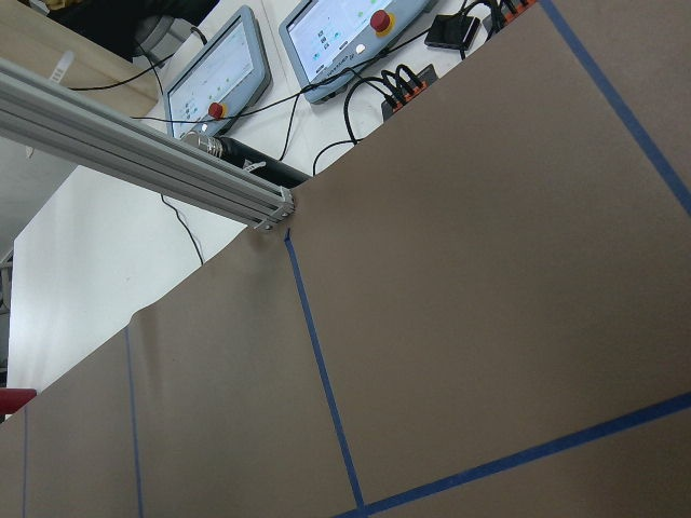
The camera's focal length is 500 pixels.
Estimate the distance between the camera and point (263, 236). Measure in mm. Reply in plain English.
That's 698 millimeters.
is point (310, 323) behind point (636, 247) depth-wise
Answer yes or no.
yes
Distance of point (63, 282) from the lens in mm? Reply in plain English.
Maybe 1321 millimeters.
From the camera, how far is point (225, 173) in mm? Reply in plain English.
The depth is 578 millimeters.
How far is point (599, 460) from where the picture was taken in mm? Reply in plain English.
Estimated at 394 millimeters.
